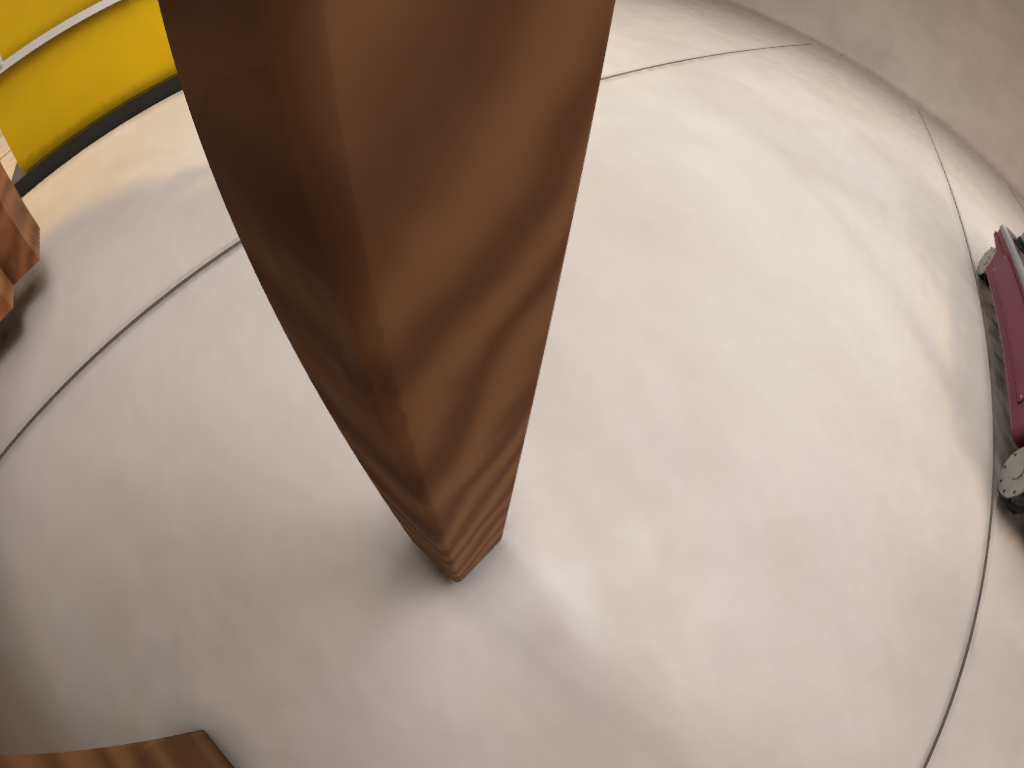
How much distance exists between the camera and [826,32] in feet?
7.641

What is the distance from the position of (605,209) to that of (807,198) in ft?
1.465

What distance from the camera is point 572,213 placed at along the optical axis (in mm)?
79

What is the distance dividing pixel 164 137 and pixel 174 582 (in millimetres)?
940

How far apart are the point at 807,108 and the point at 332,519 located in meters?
1.595

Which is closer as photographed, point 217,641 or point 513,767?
point 513,767

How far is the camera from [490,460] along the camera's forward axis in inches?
5.65

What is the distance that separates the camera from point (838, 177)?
0.734 metres

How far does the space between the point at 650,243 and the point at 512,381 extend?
0.469m

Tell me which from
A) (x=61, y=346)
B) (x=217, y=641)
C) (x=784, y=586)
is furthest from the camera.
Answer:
(x=61, y=346)

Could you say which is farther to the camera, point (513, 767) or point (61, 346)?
point (61, 346)

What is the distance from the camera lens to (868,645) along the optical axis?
270 millimetres

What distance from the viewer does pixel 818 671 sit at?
0.263m

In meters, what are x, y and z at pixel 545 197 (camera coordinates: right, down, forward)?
(0.005, -0.030, 0.067)

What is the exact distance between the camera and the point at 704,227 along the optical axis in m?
0.545

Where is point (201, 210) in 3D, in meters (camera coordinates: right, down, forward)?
(-0.457, -0.255, 0.513)

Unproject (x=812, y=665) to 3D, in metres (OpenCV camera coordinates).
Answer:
(0.256, 0.239, 0.266)

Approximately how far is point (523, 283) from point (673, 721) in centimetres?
33.7

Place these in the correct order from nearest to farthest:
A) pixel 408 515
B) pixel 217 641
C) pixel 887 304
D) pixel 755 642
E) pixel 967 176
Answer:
pixel 408 515 → pixel 217 641 → pixel 755 642 → pixel 887 304 → pixel 967 176

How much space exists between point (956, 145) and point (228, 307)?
12.893ft

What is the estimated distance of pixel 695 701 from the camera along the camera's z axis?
10.13 inches

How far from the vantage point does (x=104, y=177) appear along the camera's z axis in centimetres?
59.2

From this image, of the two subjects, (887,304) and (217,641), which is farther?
(887,304)
